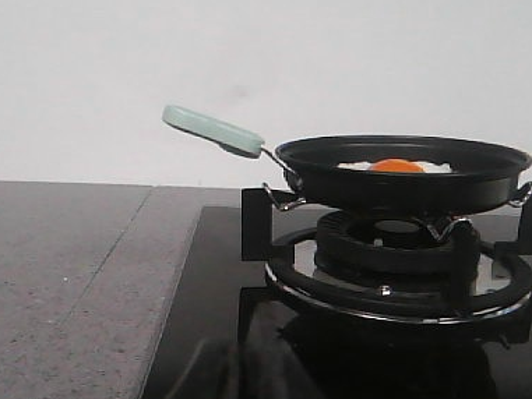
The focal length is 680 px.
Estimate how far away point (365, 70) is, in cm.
71.0
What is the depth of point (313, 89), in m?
0.718
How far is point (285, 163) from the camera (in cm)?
43.6
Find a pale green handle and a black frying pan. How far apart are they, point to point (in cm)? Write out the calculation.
Pale green handle: pixel (239, 141), depth: about 41.6 cm
Black frying pan: pixel (481, 183), depth: about 39.0 cm
Gap across the image: about 14.0 cm
Depth gap = 41.6 - 39.0 = 2.6 cm
Total distance = sqrt(gap across the image^2 + depth gap^2) = sqrt(14.0^2 + 2.6^2) = 14.2 cm
